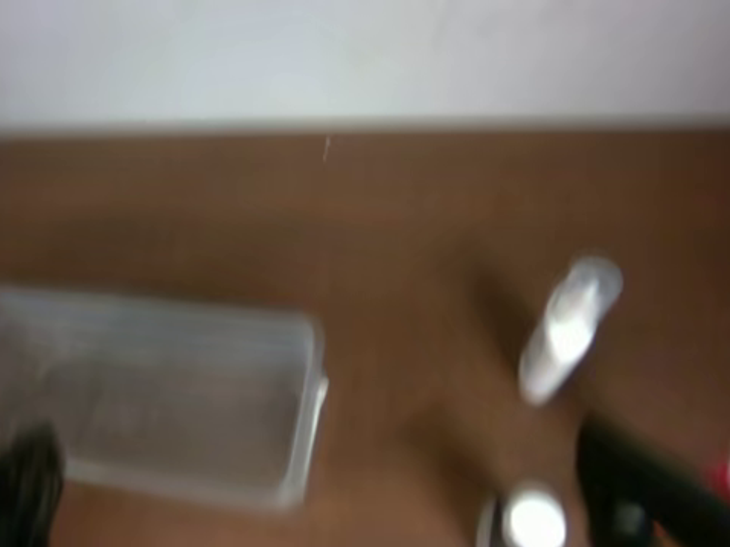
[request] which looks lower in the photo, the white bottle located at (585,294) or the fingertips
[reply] the fingertips
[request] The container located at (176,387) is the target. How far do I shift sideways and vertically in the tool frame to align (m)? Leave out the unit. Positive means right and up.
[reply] (-0.118, -0.222)
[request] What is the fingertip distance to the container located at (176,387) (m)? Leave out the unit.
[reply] 0.397
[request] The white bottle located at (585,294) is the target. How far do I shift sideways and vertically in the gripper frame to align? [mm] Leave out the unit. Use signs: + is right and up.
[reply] (186, -75)
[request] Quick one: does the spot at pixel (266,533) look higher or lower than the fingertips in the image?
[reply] lower
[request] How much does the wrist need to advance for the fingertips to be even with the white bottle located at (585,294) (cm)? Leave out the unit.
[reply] 21.5
